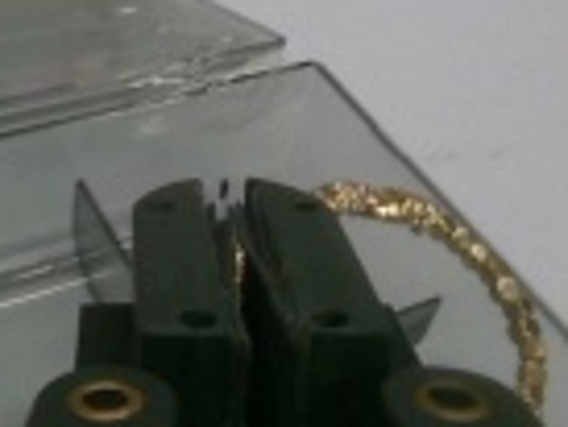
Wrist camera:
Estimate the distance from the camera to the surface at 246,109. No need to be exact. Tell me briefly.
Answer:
Estimated at 8 inches.
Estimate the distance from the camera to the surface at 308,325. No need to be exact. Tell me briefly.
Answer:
Estimated at 3 inches.
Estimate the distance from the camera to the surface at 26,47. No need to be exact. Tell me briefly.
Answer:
Estimated at 10 inches.
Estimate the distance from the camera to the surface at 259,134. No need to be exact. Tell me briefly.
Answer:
Estimated at 9 inches.
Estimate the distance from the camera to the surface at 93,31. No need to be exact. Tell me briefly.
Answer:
Estimated at 10 inches.
